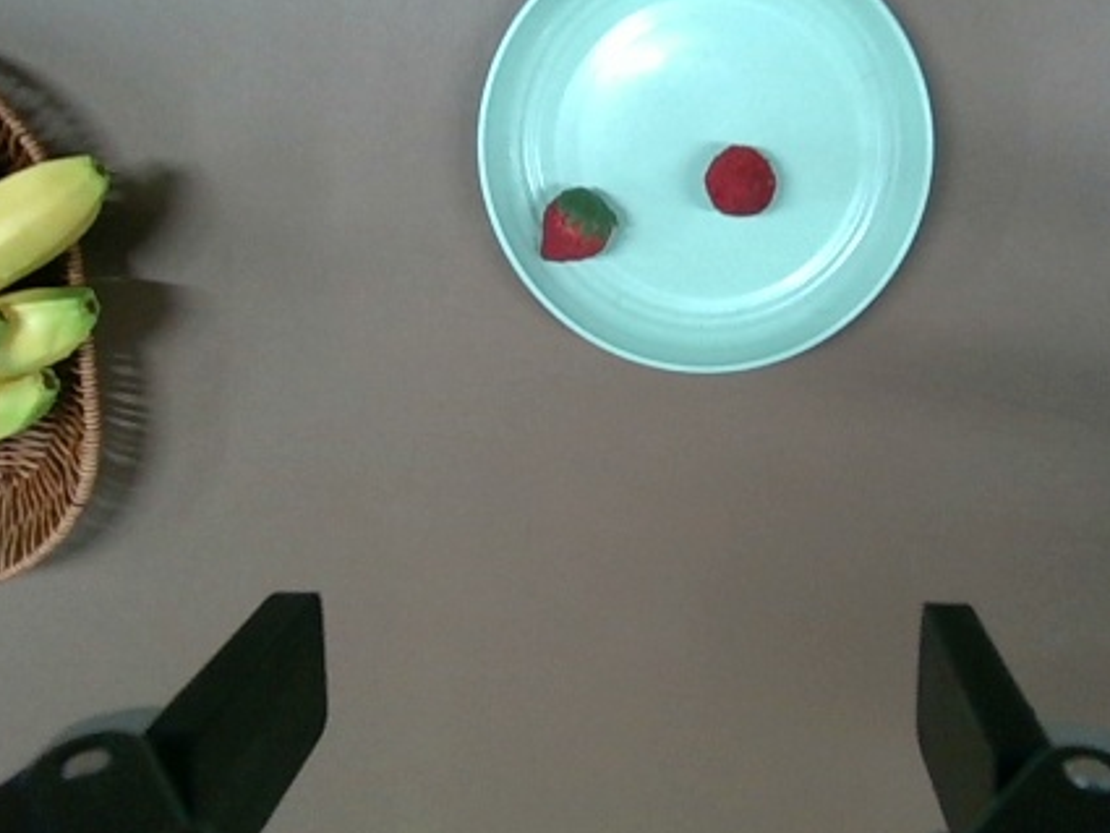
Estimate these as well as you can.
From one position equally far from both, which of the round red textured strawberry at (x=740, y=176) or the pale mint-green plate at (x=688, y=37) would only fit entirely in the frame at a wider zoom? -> The pale mint-green plate.
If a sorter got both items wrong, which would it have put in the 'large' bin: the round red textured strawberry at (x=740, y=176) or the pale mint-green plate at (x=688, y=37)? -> The round red textured strawberry.
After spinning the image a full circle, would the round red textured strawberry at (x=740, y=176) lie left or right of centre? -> Right.
